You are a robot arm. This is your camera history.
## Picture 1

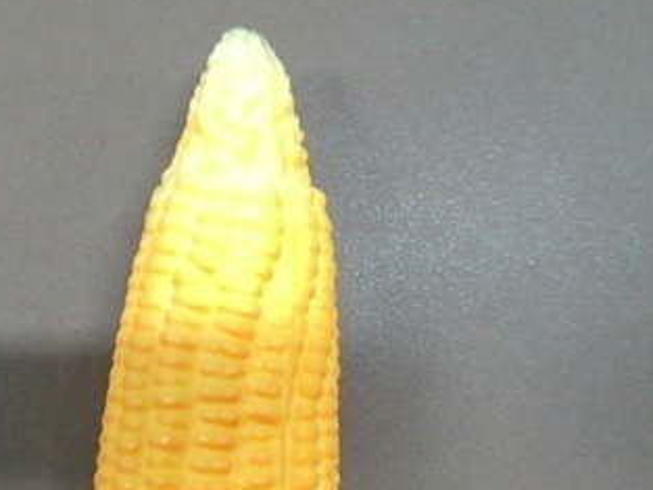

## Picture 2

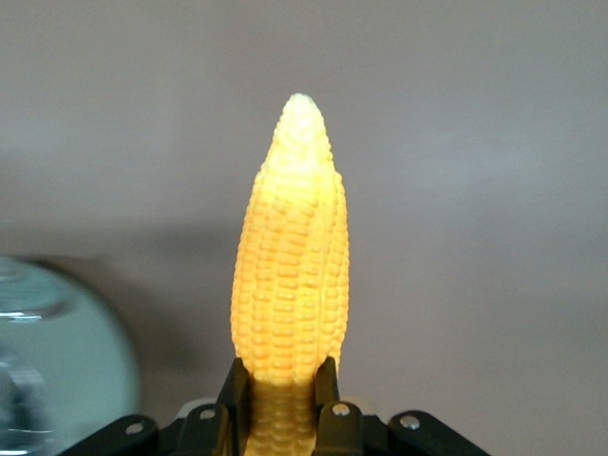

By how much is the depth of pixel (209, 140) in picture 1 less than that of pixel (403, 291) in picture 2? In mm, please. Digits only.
242

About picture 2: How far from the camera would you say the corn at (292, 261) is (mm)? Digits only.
139

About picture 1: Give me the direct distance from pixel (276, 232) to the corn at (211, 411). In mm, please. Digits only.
33

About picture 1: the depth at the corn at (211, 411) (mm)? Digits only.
135

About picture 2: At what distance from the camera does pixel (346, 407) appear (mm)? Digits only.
117

